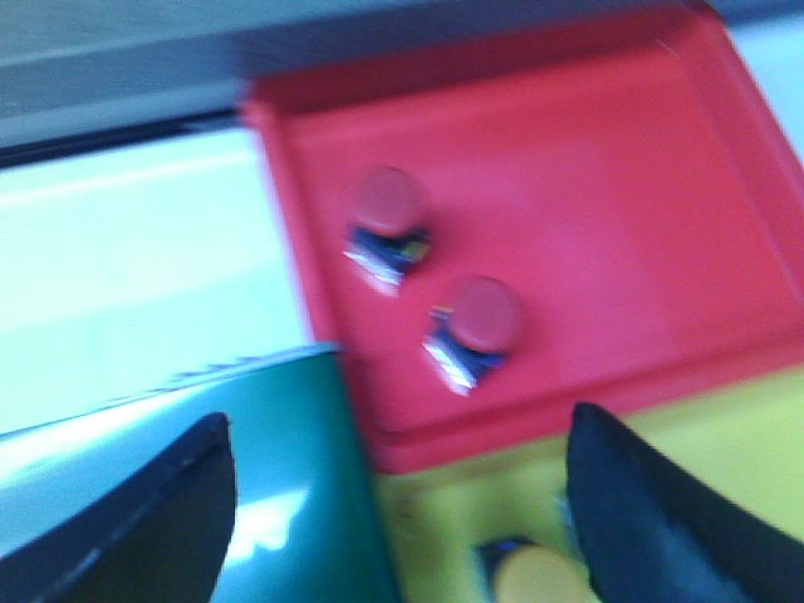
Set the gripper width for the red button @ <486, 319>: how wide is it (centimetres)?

3.4

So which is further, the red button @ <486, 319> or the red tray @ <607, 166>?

red tray

